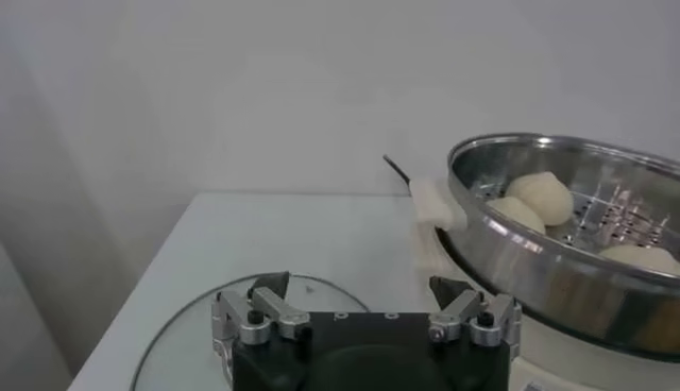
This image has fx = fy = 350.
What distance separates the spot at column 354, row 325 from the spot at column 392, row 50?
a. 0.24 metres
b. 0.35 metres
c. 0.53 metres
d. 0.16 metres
c. 0.53 metres
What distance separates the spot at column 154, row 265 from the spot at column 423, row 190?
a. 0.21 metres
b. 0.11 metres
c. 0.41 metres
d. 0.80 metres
c. 0.41 metres
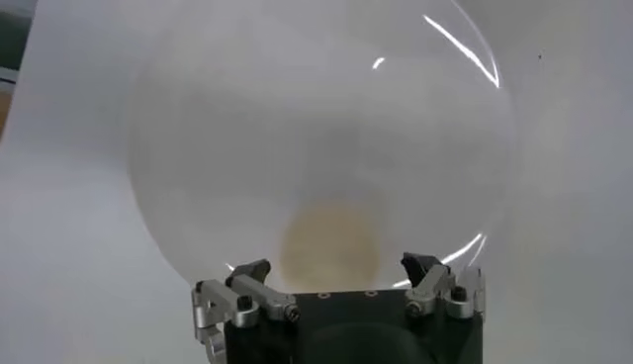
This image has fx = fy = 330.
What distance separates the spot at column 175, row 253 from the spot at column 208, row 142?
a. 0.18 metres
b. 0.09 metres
b. 0.09 metres
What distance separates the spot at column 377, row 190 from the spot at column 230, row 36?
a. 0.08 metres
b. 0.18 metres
b. 0.18 metres
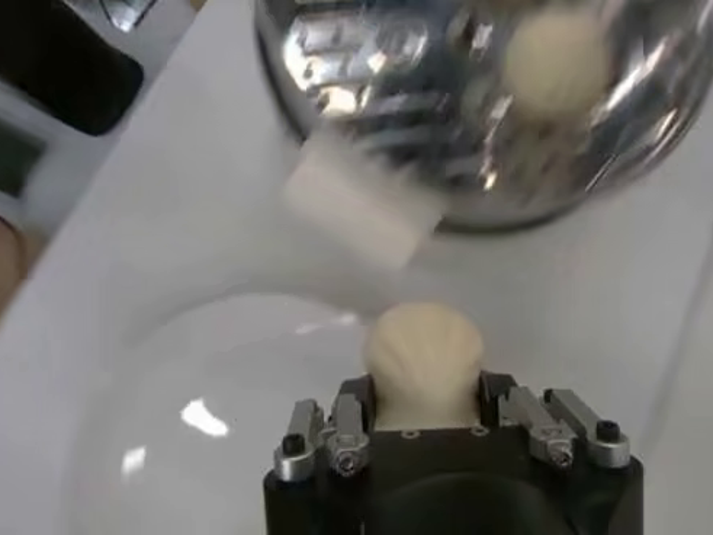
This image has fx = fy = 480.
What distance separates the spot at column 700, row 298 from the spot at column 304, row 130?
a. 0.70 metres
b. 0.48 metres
b. 0.48 metres
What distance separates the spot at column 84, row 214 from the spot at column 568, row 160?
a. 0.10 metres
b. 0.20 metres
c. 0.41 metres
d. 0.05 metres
c. 0.41 metres
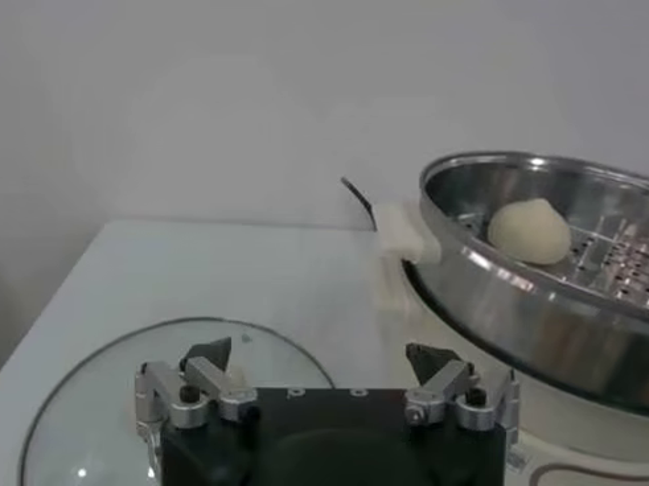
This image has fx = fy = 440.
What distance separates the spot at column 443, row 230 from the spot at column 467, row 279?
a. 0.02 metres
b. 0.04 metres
b. 0.04 metres
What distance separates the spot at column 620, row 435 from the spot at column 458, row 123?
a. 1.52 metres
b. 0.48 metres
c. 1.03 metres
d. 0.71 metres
b. 0.48 metres
